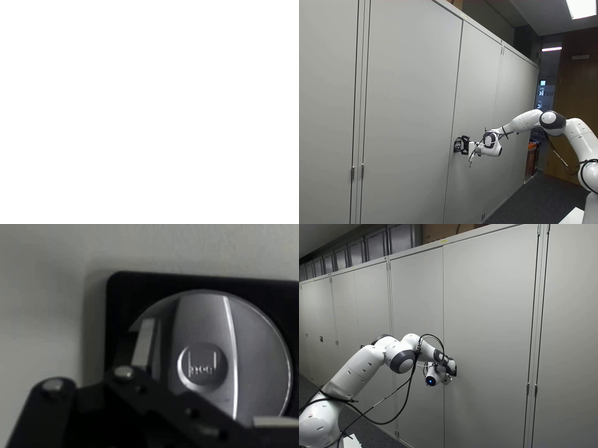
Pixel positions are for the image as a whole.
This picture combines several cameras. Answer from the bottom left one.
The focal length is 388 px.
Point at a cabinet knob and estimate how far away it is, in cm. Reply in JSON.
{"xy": [220, 353], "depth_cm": 15.5}
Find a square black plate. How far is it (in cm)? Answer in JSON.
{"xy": [295, 298], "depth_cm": 16.0}
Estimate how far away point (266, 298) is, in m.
0.160
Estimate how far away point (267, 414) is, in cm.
16.3
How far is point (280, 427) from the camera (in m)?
0.090
